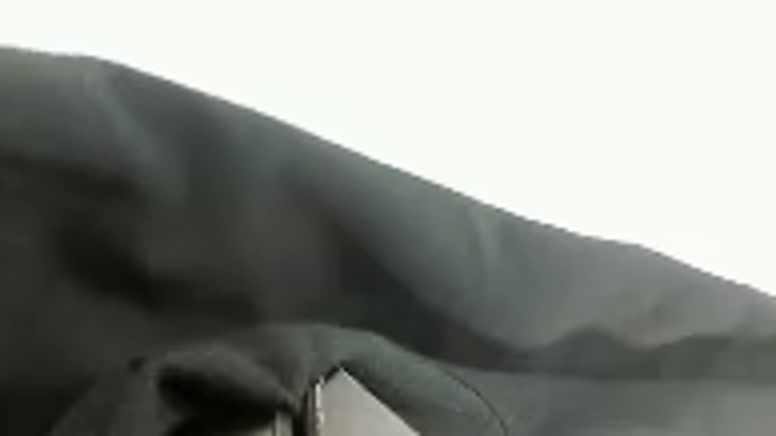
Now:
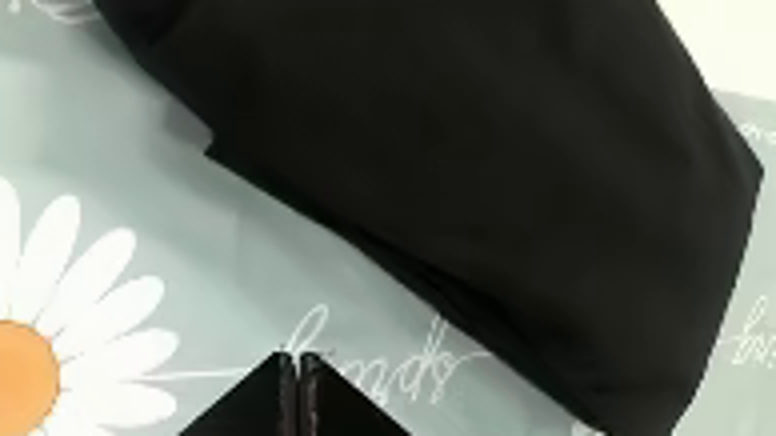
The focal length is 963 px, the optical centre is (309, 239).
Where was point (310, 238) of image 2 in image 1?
out of view
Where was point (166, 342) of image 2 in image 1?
out of view
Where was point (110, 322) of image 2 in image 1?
out of view
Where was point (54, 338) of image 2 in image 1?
out of view
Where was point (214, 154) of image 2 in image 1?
out of view
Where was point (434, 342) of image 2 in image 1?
out of view
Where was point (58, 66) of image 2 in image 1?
out of view
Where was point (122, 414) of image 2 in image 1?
out of view
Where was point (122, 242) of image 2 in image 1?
out of view
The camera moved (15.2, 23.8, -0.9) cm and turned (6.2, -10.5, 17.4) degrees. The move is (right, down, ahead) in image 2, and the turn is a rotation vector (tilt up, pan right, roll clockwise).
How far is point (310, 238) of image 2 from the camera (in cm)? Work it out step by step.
Same point in image 1: out of view, so can't triangulate
Estimated depth ≈ 34.6 cm
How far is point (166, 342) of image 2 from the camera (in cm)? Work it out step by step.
Same point in image 1: out of view, so can't triangulate
Estimated depth ≈ 31.1 cm
